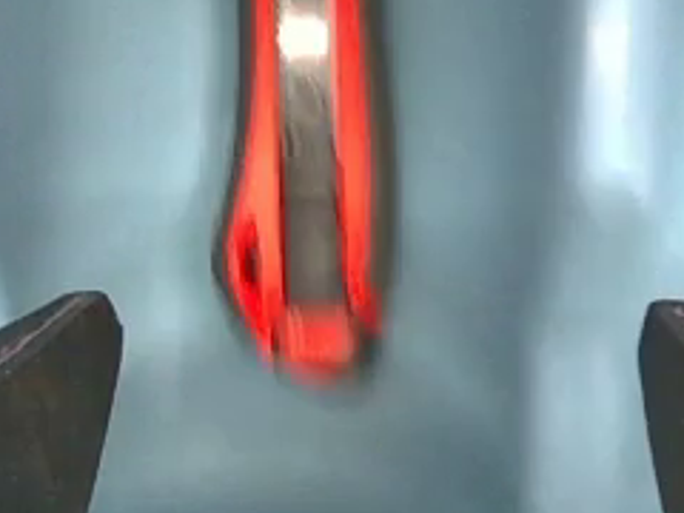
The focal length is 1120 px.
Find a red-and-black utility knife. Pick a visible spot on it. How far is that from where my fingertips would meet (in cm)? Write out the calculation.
Where the fingertips would meet: pixel (375, 324), depth ≈ 14.9 cm
Red-and-black utility knife: pixel (303, 243), depth ≈ 23.8 cm
Forward = object depth - fingertip depth = 23.8 - 14.9 = 8.9 cm
Right of the fingertips ≈ -1.9 cm
Down from the fingertips ≈ -0.7 cm
Distance = sqrt(forward^2 + right^2 + down^2) = sqrt(8.9^2 + (-1.9)^2 + (-0.7)^2) = 9.1 cm
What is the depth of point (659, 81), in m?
0.19
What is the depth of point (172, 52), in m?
0.26
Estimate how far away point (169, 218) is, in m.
0.26
